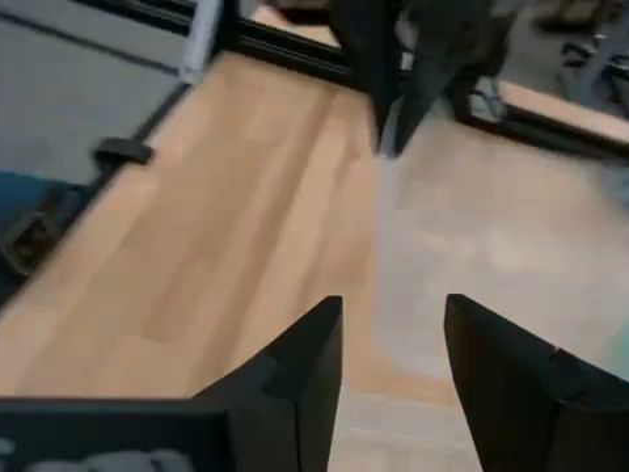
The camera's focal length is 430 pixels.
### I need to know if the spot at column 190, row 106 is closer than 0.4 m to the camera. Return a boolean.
False

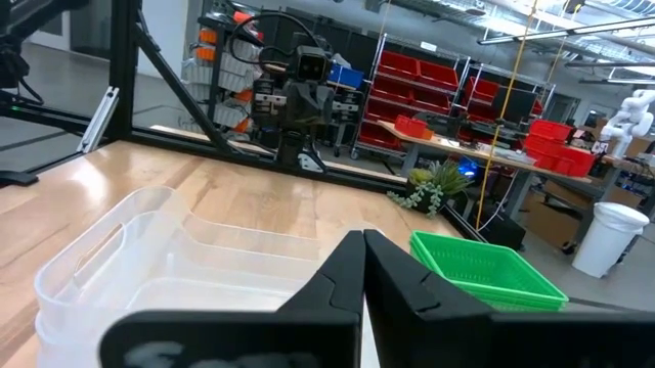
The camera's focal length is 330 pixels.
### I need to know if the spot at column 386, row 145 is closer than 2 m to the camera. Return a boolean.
False

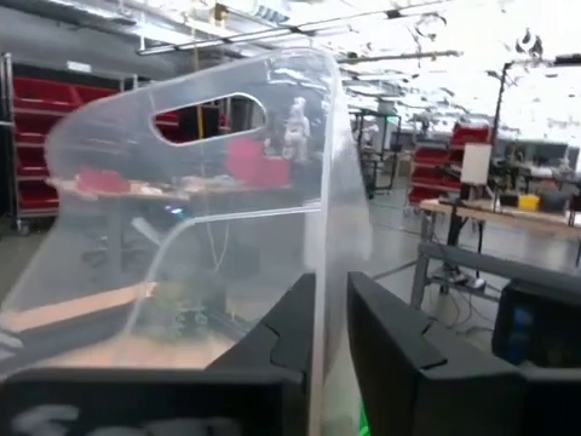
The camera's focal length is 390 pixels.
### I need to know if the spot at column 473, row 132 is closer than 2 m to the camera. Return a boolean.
False

